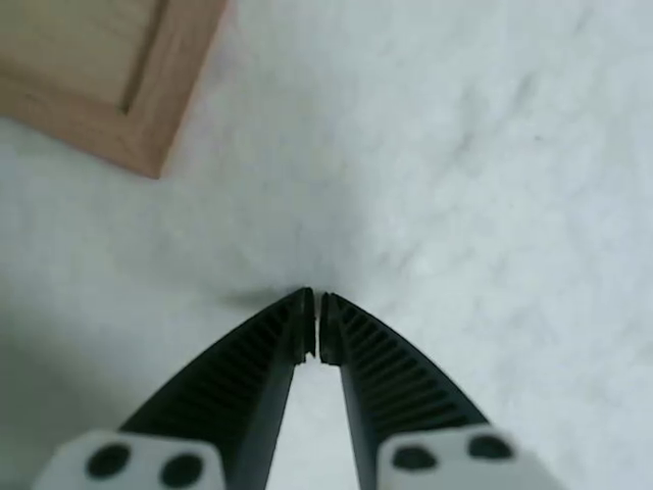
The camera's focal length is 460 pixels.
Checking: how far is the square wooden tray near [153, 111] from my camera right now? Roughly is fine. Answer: 10 centimetres.
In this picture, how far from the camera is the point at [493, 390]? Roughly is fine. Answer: 13 centimetres.
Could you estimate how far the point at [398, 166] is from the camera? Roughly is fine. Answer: 11 centimetres.
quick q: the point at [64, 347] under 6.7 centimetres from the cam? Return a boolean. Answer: False
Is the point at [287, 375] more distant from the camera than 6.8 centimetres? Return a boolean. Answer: True
